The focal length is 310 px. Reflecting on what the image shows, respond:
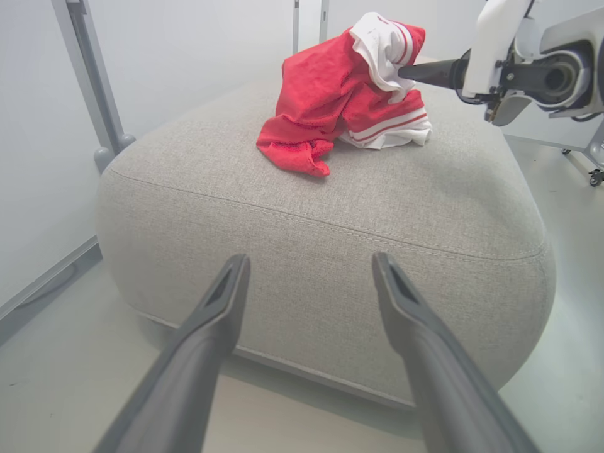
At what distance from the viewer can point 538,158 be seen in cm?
127.0

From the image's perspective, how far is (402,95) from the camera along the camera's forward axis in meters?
0.335

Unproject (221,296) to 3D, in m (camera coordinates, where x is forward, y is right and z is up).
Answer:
(0.084, -0.022, -0.019)

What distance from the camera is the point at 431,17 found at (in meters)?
1.167

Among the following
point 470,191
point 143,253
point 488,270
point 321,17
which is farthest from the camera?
point 321,17

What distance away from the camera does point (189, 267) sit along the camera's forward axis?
1.173 ft

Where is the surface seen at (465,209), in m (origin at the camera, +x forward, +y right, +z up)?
(0.298, 0.163, 0.017)

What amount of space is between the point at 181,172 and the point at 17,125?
0.369m

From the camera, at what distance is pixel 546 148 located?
137.2cm

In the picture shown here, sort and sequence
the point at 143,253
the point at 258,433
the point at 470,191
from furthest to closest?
the point at 258,433 → the point at 143,253 → the point at 470,191

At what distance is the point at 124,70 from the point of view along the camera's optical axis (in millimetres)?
677

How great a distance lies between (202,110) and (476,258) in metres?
0.436

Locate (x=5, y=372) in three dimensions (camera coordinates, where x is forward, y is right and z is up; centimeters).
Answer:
(49.8, -49.7, -24.3)

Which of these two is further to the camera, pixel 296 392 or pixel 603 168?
pixel 603 168

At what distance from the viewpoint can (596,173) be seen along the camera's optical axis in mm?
1074

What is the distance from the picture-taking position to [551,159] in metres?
1.269

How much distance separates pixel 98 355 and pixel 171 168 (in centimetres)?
40.0

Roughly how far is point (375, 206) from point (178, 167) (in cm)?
22.7

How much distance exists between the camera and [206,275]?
1.157 feet

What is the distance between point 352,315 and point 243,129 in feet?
0.880

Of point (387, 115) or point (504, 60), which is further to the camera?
point (387, 115)

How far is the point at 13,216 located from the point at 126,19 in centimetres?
44.9

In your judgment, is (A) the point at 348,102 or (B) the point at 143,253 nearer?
(A) the point at 348,102
